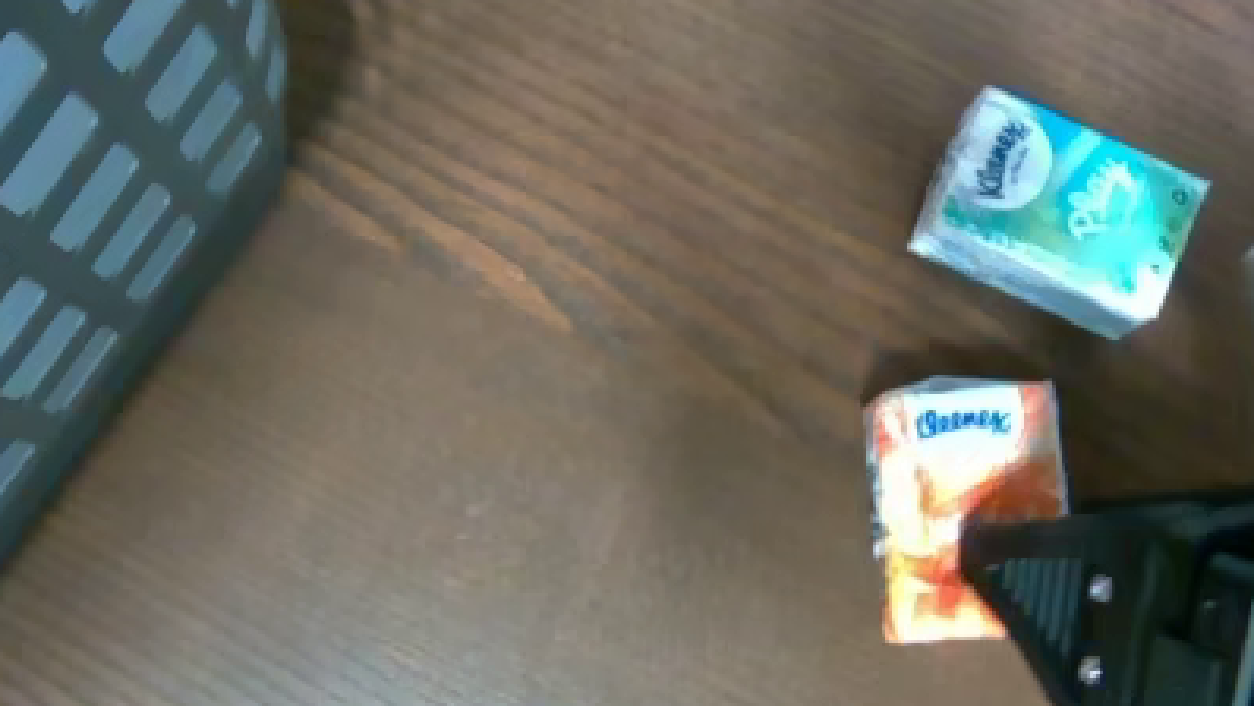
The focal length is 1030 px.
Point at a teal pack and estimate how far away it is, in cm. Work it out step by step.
Position in the image: (1057, 215)
Opposite edges: (942, 164), (1176, 265)
Size in the image = √((1176 − 942)² + (265 − 164)²) = 255 px
True size ≈ 7.6 cm
Distance from the camera = focal length × true size ÷ size in the image = 1030 × 7.6 ÷ 255 = 30.7 cm
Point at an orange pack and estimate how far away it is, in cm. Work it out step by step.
Position in the image: (959, 433)
Opposite edges: (875, 514), (1066, 501)
Size in the image = √((1066 − 875)² + (514 − 501)²) = 191 px
True size ≈ 5.5 cm
Distance from the camera = focal length × true size ÷ size in the image = 1030 × 5.5 ÷ 191 = 29.7 cm
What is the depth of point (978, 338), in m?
0.332
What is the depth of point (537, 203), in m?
0.335
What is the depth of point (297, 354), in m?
0.326
